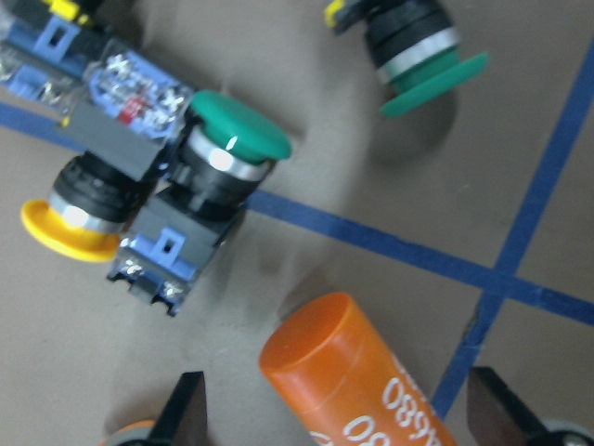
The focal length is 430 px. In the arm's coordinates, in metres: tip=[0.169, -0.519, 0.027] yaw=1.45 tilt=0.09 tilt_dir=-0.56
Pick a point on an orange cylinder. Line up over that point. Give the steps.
Orange cylinder: pixel (329, 362)
Going straight down, the gripper lands at: (332, 379)
Gap right in the picture: about -0.002 m
Gap up in the picture: about 0.008 m
Picture right, in the arm's axes = (cos(yaw), sin(yaw)) = (cos(1.45), sin(1.45)) = (0.121, 0.993)
Picture up, in the arm's axes = (-sin(yaw), cos(yaw)) = (-0.993, 0.121)
Move = gap right * picture right + gap up * picture up = -0.002 * (0.121, 0.993) + 0.008 * (-0.993, 0.121) = (-0.008, -0.001) m
Goal = tip + move = (0.169, -0.519) + (-0.008, -0.001) = (0.161, -0.520) m
Length of the move = sqrt((-0.008)^2 + (-0.001)^2) = 0.008 m
Already lined up (within 0.02 m)? 0.008 < 0.02, so yes
